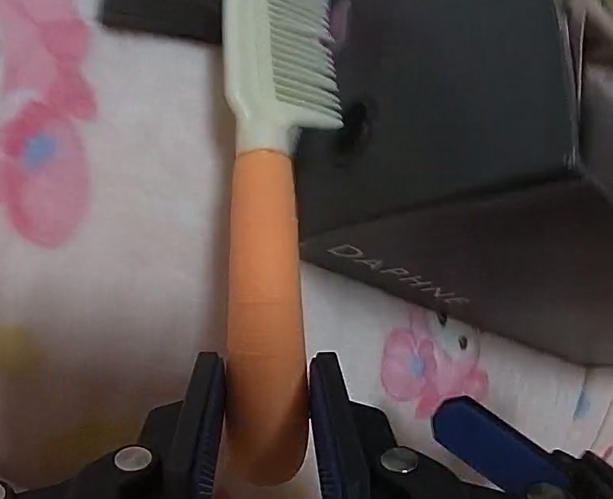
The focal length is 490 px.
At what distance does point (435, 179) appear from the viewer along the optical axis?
11.3 cm

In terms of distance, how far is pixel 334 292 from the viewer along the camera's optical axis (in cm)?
18.7

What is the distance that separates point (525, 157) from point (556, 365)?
24.6 centimetres

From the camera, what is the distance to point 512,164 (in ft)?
0.311

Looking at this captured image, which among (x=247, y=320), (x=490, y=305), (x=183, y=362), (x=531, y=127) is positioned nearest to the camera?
(x=531, y=127)

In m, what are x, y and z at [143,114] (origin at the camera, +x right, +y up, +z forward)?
(-0.050, 0.042, 0.141)

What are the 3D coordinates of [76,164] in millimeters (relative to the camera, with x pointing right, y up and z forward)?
(-66, 25, 127)

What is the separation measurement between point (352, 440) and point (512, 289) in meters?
0.100

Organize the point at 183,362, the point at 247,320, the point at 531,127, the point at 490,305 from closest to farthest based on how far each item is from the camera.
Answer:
the point at 531,127, the point at 247,320, the point at 183,362, the point at 490,305

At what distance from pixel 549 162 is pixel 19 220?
0.131m

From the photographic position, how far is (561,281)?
5.51 inches

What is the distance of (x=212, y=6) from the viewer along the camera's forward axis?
0.459ft

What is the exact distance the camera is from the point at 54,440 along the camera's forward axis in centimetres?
12.5

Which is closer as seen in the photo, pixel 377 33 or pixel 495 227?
pixel 495 227

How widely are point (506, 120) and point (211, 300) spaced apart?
103mm

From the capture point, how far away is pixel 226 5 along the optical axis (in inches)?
5.37

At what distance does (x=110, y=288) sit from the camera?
134 millimetres

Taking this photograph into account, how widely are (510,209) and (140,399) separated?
11.9cm

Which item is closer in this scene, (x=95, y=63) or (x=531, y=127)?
(x=531, y=127)

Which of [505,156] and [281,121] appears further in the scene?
[281,121]

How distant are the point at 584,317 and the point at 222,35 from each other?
178 mm

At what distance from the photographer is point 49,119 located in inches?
4.83

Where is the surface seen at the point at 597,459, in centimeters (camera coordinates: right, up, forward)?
(11.3, -7.9, 14.8)
